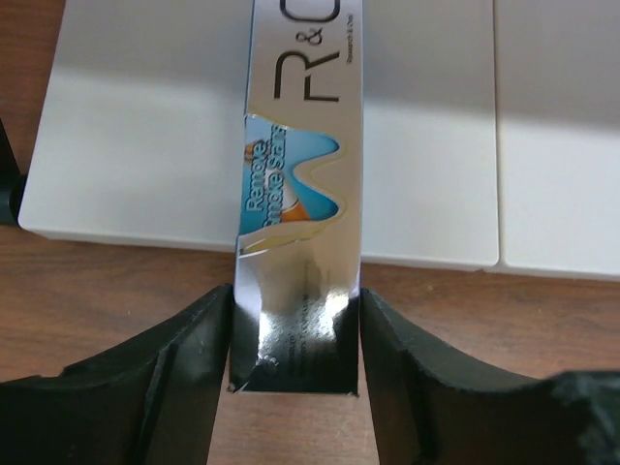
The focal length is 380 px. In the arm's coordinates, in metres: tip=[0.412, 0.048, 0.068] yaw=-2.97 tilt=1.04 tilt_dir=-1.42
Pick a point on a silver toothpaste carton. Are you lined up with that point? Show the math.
Silver toothpaste carton: at (294, 344)
Going straight down, the gripper lands at: (295, 298)
Error right in the image ≈ 0.000 m
Error up in the image ≈ -0.017 m
Image right, in the arm's axes = (cos(yaw), sin(yaw)) = (cos(-2.97), sin(-2.97)) = (-0.985, -0.171)
Image up, in the arm's axes = (-sin(yaw), cos(yaw)) = (0.171, -0.985)
Move = error right * image right + error up * image up = 0.000 * (-0.985, -0.171) + (-0.017) * (0.171, -0.985) = (-0.003, 0.017) m
Goal = tip + move = (0.412, 0.048) + (-0.003, 0.017) = (0.409, 0.065) m
Length of the move = sqrt((-0.003)^2 + 0.017^2) = 0.017 m
Lined up (within 0.02 m)? 0.017 < 0.02, so yes
